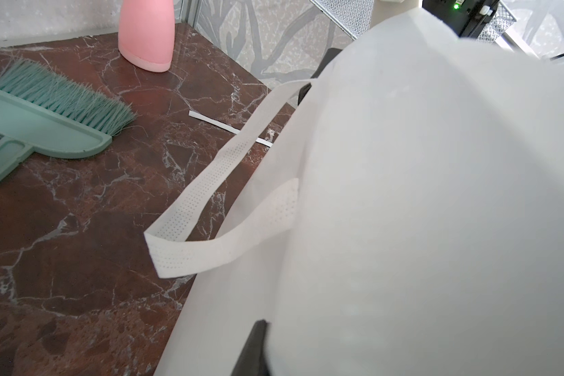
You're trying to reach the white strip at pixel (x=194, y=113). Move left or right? left
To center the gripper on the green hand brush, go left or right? left
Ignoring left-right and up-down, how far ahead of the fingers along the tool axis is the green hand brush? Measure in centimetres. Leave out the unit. 21.7
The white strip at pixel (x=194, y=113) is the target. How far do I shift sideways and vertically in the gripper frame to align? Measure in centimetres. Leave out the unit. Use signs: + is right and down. (-16.2, -3.6)
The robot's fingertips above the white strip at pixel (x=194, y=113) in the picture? no
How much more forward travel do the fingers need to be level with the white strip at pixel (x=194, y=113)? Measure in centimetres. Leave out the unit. 37.2
